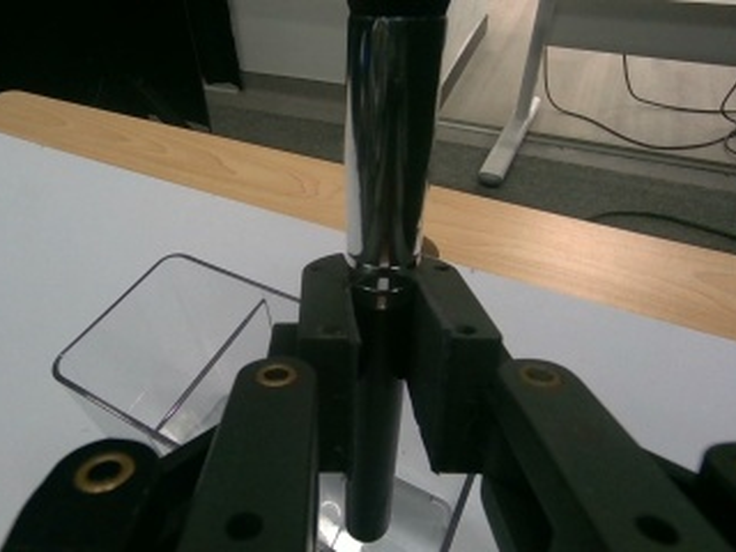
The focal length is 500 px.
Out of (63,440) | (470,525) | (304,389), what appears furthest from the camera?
(63,440)

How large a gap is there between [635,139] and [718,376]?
1.519 m

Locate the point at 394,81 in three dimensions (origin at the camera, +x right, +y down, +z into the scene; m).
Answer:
(0.004, -0.030, 0.077)

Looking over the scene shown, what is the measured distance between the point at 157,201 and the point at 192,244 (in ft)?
0.211

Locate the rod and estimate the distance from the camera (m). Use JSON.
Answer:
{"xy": [382, 148], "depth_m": 0.083}

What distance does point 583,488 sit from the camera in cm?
5.3

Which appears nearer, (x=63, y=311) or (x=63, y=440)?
(x=63, y=440)

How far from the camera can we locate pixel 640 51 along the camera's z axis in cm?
132.8

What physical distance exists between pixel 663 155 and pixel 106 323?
169.9 cm

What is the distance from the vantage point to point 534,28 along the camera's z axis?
1.401 m

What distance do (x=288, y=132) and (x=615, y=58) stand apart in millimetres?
1254

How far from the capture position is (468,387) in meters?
0.077

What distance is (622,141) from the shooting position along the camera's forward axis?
61.60 inches

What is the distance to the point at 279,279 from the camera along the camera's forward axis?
1.027 ft

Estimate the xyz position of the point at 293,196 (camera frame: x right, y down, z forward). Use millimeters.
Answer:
(-62, -65, 405)

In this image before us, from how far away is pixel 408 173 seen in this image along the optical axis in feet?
0.281

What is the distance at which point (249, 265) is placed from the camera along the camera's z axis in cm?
32.2

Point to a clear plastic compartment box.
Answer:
(169, 346)

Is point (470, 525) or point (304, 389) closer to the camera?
point (304, 389)
